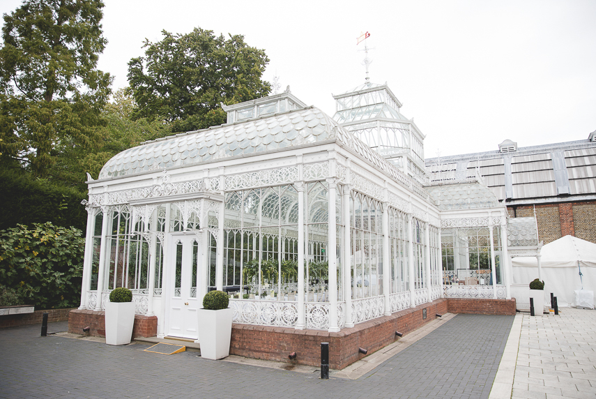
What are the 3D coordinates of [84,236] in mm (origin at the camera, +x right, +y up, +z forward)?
(-8861, -1520, 15703)

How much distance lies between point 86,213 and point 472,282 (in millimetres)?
17257

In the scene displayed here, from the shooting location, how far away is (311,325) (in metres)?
7.57

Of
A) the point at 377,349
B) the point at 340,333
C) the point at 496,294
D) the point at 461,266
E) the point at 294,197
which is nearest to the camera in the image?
the point at 340,333

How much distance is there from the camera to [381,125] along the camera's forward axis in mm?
19062

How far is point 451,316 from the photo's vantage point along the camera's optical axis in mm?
15320

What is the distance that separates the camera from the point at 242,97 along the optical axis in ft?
76.1

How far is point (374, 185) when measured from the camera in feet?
32.8

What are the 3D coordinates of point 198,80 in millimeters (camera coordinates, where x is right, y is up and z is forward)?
(-6115, 7291, 23188)

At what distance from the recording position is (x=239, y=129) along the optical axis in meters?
9.85

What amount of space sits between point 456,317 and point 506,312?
2.37 meters

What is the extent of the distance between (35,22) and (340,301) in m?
17.6

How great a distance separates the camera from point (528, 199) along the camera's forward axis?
32.1 metres

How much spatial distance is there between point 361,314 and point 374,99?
47.0 feet

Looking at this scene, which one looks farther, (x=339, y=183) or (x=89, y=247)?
(x=89, y=247)

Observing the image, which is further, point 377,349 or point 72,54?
point 72,54

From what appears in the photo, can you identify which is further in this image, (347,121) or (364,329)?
(347,121)

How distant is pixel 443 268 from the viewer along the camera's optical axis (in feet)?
62.9

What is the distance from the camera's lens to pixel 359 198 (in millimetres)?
9203

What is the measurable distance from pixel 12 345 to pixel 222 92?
722 inches

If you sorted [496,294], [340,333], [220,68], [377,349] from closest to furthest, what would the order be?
[340,333], [377,349], [496,294], [220,68]

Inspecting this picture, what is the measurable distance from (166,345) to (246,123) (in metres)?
5.83

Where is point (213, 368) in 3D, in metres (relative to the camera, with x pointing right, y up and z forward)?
(-1.61, -3.23, 7.23)
